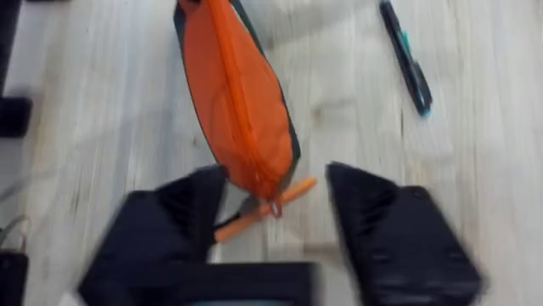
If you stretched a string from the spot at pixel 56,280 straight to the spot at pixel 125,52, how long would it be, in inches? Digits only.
10.0

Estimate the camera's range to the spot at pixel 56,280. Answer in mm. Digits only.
315

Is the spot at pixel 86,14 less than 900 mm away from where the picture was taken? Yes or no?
yes

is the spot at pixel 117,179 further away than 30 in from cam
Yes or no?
no

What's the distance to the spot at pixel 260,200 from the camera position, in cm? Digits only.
30.6

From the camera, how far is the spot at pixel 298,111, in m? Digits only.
0.320

